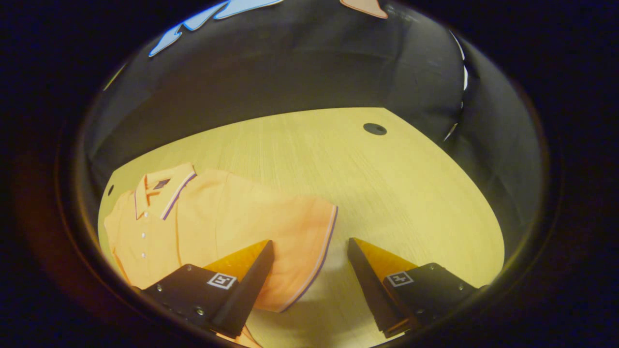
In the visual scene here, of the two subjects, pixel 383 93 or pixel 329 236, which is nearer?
pixel 329 236

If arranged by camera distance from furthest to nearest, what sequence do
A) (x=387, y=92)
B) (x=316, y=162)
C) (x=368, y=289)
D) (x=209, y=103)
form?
(x=387, y=92), (x=209, y=103), (x=316, y=162), (x=368, y=289)

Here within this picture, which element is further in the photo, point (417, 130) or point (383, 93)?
point (383, 93)

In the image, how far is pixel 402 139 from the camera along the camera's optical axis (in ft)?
0.889

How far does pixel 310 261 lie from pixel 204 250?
0.396 ft

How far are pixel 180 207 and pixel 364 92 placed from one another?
1.658 ft

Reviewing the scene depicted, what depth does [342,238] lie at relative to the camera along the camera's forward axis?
0.477 ft

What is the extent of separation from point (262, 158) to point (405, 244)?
238mm

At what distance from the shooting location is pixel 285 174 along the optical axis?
0.208 meters

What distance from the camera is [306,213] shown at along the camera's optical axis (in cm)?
16.7

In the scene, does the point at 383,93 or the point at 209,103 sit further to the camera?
the point at 383,93

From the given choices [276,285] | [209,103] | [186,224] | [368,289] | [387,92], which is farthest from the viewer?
[387,92]

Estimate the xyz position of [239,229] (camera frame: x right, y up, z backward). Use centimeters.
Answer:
(-7.8, -6.6, -15.0)

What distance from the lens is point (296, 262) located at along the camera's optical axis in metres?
0.128

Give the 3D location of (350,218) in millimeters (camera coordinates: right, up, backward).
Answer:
(44, -51, -162)

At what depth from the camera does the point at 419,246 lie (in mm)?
128

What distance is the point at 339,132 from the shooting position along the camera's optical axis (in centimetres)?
28.3

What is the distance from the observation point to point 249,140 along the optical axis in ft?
0.890

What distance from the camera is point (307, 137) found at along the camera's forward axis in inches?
10.67

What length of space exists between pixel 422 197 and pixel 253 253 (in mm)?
220

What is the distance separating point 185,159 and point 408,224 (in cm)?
39.9

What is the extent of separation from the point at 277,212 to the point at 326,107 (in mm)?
347

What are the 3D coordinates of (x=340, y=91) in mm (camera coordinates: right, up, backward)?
(80, 260, -341)
